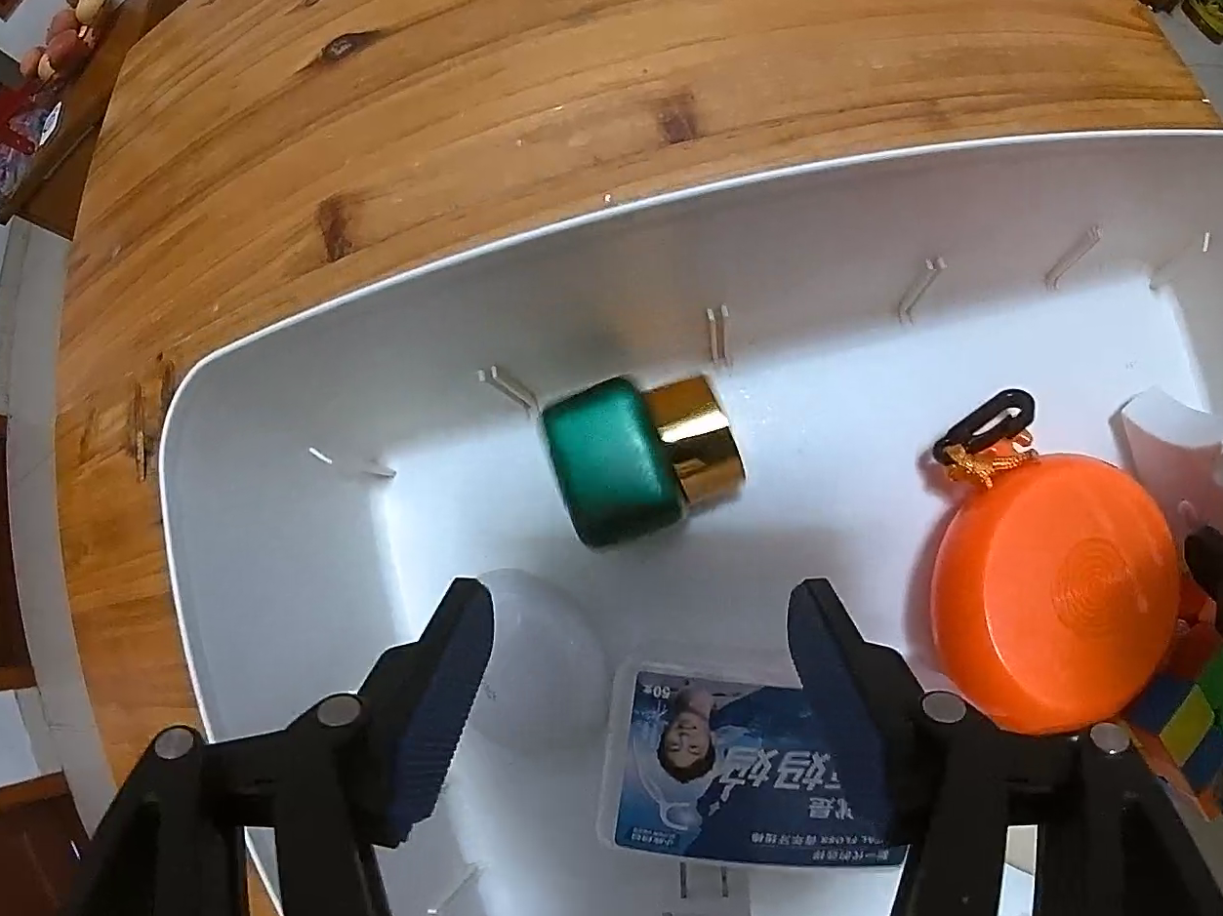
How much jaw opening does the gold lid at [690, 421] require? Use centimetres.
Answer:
I'd estimate 1.7 cm.
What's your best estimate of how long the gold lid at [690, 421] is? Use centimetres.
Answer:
Approximately 3.0 cm.
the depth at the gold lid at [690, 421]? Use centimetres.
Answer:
It's about 13.8 cm away.
